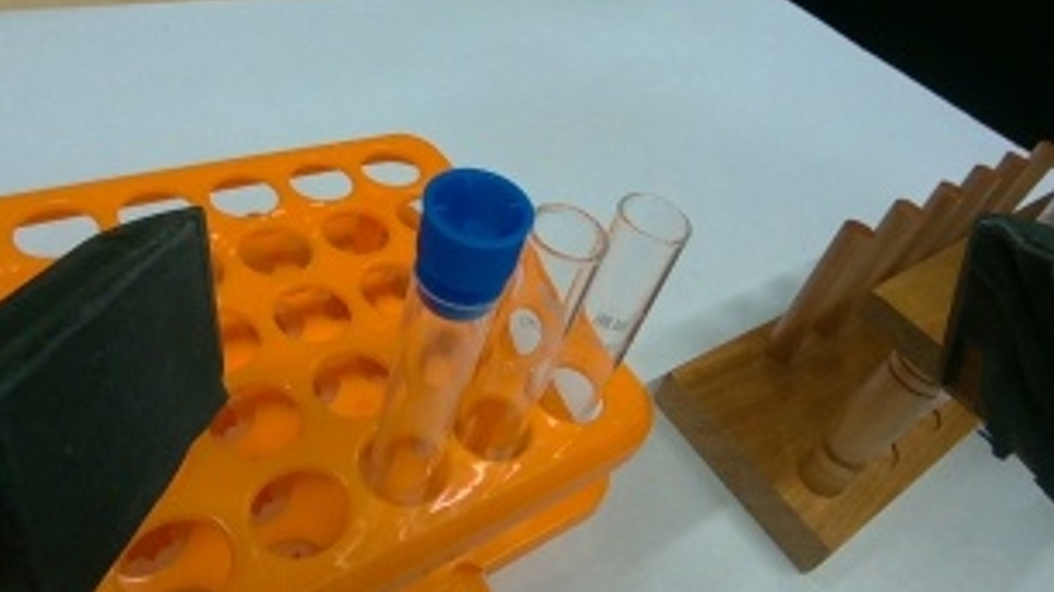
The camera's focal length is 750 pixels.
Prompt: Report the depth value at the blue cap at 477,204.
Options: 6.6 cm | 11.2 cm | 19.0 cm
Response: 11.2 cm

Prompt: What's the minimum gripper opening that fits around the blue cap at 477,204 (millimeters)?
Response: 14 mm

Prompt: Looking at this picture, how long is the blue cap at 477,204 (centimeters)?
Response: 2.2 cm

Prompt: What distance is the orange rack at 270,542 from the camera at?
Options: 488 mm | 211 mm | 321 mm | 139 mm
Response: 139 mm

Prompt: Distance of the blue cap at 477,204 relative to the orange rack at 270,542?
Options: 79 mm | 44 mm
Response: 79 mm

